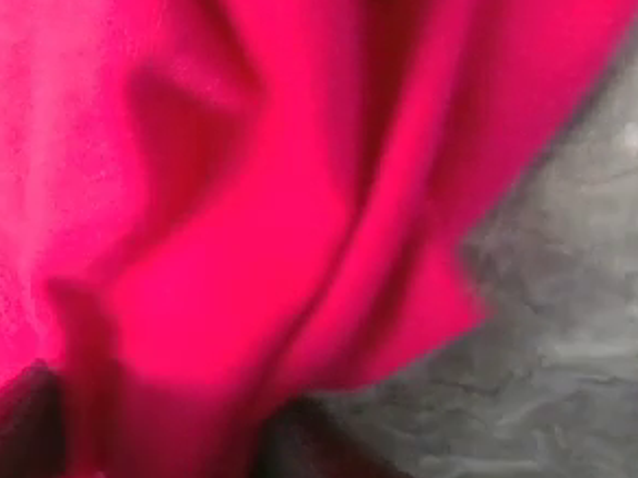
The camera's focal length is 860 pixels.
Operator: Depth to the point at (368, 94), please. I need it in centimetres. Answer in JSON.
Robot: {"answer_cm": 10.4}
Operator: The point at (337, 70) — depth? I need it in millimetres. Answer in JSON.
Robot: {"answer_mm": 101}
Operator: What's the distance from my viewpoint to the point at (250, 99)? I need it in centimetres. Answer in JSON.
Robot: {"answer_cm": 10.4}
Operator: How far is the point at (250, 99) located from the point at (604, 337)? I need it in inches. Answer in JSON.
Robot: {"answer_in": 2.2}
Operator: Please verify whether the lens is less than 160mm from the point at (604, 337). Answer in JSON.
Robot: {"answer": true}
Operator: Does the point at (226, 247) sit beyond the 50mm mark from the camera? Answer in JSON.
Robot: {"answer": true}
